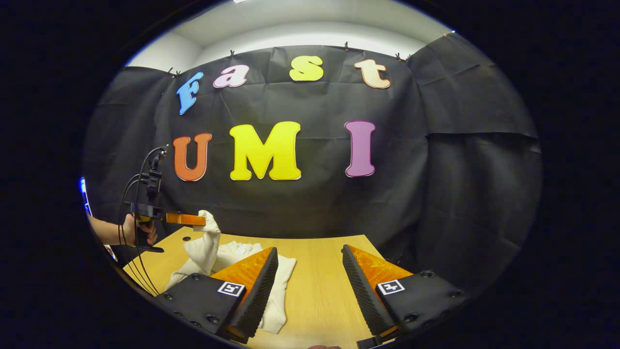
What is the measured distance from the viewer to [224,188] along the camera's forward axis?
747 mm

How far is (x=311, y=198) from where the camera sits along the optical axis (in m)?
0.78

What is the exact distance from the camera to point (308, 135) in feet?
2.43

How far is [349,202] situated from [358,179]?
0.480 ft

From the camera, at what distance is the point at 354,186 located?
781mm

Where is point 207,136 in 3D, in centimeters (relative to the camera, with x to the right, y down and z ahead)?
(-59.0, -27.0, 70.0)

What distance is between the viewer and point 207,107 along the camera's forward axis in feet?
2.21

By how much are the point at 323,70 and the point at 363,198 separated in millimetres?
885

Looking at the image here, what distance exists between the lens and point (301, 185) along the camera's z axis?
765 millimetres

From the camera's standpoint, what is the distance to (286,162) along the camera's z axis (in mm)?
748

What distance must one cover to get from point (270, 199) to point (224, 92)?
781 millimetres

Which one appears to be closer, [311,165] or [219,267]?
[219,267]

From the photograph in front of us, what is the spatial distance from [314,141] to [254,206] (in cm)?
49.2

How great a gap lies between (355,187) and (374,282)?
0.73m

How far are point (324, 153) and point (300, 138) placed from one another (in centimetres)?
14.5

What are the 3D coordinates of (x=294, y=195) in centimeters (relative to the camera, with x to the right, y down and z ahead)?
(-8.6, 9.5, 77.0)

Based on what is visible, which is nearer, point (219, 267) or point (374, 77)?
point (219, 267)

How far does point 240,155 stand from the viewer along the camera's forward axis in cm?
73.3

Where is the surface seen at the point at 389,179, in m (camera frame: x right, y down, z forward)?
(0.429, 0.004, 0.777)

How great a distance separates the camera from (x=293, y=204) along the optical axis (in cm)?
77.7
